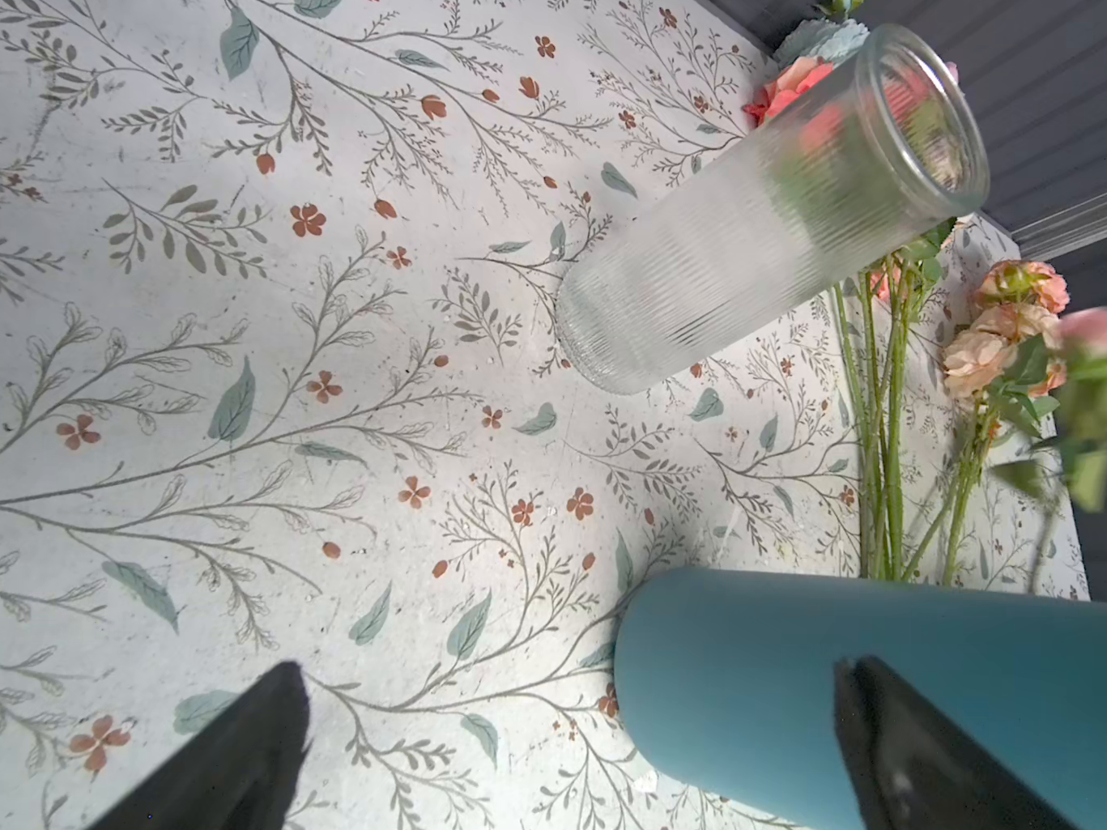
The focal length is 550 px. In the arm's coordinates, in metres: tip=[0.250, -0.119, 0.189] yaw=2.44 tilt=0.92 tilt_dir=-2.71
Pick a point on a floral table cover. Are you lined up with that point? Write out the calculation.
Floral table cover: pixel (220, 157)
Spot straight below the gripper: (369, 630)
Error right in the picture ≈ -0.092 m
Error up in the picture ≈ 0.194 m
Picture right, in the arm's axes = (cos(yaw), sin(yaw)) = (cos(2.44), sin(2.44)) = (-0.764, 0.645)
Picture up, in the arm's axes = (-sin(yaw), cos(yaw)) = (-0.645, -0.764)
Move = error right × picture right + error up × picture up = -0.092 × (-0.764, 0.645) + 0.194 × (-0.645, -0.764) = (-0.055, -0.208) m
New position = tip + move = (0.250, -0.119) + (-0.055, -0.208) = (0.195, -0.327) m
Length of the move = √((-0.055)² + (-0.208)²) = 0.215 m
Lined up (within 0.02 m)? 0.215 ≥ 0.02, so no
